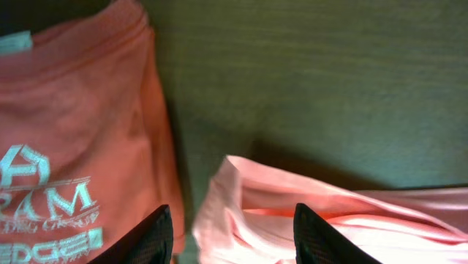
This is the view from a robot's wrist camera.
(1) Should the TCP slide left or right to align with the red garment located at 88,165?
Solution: For the red garment located at 88,165, it's left.
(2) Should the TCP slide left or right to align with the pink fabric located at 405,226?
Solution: For the pink fabric located at 405,226, it's right.
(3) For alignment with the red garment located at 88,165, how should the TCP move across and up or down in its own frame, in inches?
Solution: It's 4.2 in left and 1.0 in down.
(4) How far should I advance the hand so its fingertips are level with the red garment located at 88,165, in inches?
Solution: 2.9 in forward.
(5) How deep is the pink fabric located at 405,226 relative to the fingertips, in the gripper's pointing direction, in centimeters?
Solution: 6.8 cm more.
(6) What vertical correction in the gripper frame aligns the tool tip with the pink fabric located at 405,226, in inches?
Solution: It's 3.2 in down in the gripper's frame.
